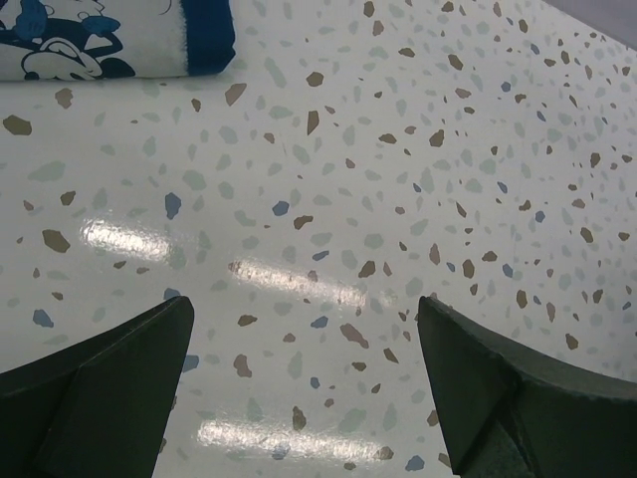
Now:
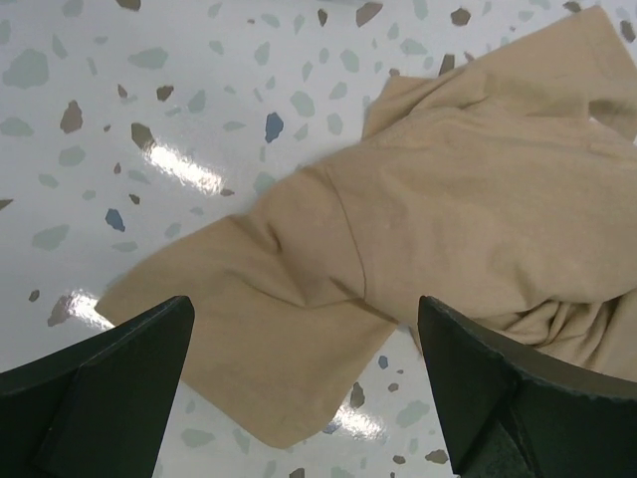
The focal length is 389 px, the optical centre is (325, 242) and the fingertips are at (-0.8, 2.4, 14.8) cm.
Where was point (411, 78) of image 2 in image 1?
[284, 137]
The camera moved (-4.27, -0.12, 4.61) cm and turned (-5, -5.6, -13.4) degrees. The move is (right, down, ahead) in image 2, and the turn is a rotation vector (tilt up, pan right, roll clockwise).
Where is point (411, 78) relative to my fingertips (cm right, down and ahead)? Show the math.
Same point in image 1: (284, 137)
Lens distortion: small
With the camera's turn undone = (284, 137) rotated by (5, 5.6, 13.4) degrees = (351, 98)
Shift in x = 351 - 411 = -60 px
Pixels from centre = 351 - 325 = 26 px
Depth = (focal length * move right - pixels from centre * move ahead) / shift = (389 * (-4.27) - 26 * 4.61) / (-60) = (-1661.03 - 119.86) / (-60) = -1780.89 / (-60) = 29.7 cm
Right of the camera ~ 6.7 cm
Down from the camera ~ -12.6 cm
From the fingertips = (right, down, depth) - fingertips = (6.7, -12.6, 29.7) - (-0.8, 2.4, 14.8) = (7.5, -15.0, 14.9) cm
Between the fingers? no
